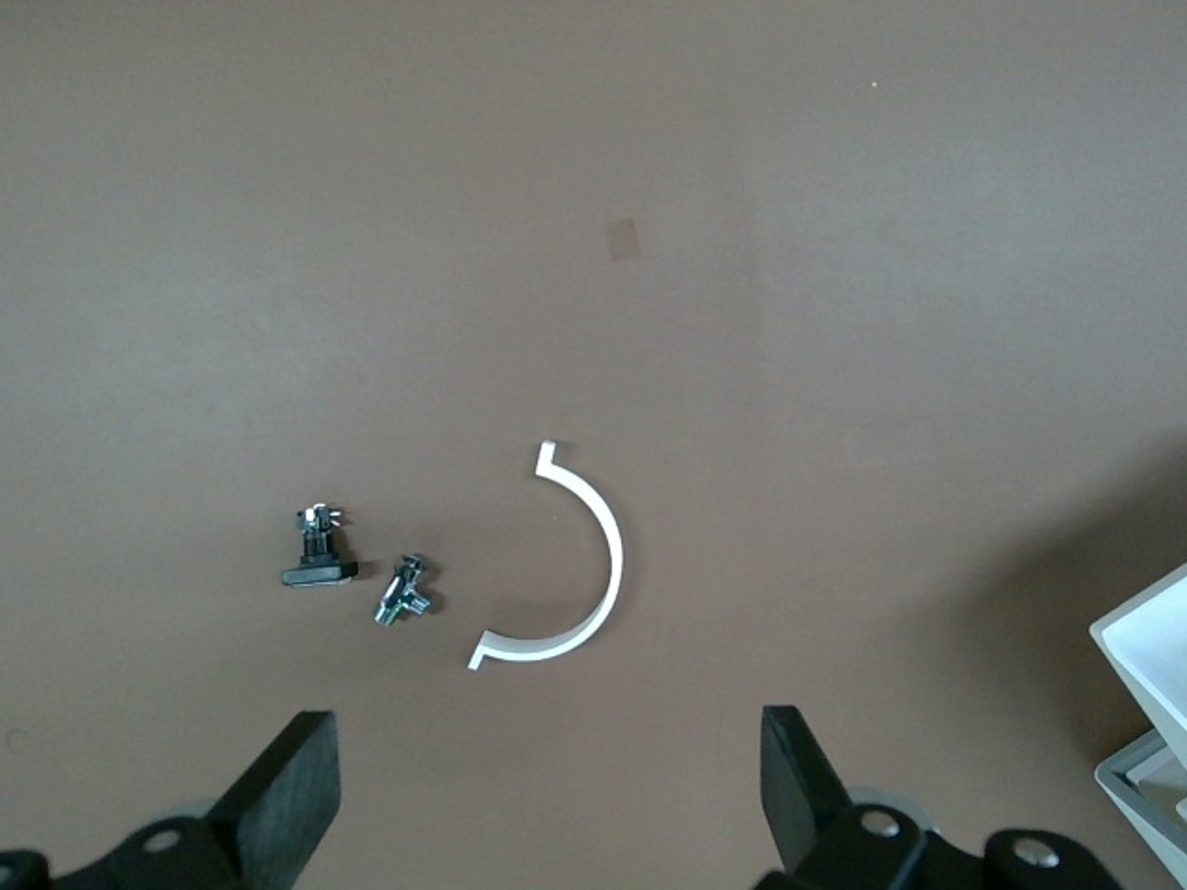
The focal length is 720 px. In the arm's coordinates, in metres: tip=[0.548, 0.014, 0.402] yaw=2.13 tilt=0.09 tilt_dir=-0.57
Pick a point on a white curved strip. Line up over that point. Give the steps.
White curved strip: pixel (501, 648)
Spot straight below the gripper: (627, 467)
Gap right in the picture ~ -0.102 m
Gap up in the picture ~ -0.142 m
Picture right, in the arm's axes = (cos(yaw), sin(yaw)) = (cos(2.13), sin(2.13)) = (-0.531, 0.848)
Picture up, in the arm's axes = (-sin(yaw), cos(yaw)) = (-0.848, -0.531)
Move = gap right * picture right + gap up * picture up = -0.102 * (-0.531, 0.848) + (-0.142) * (-0.848, -0.531) = (0.175, -0.011) m
New position = tip + move = (0.548, 0.014) + (0.175, -0.011) = (0.723, 0.003) m
Distance to move = sqrt(0.175**2 + (-0.011)**2) = 0.175 m
Lined up already (within 0.02 m)? 0.175 >= 0.02, so no
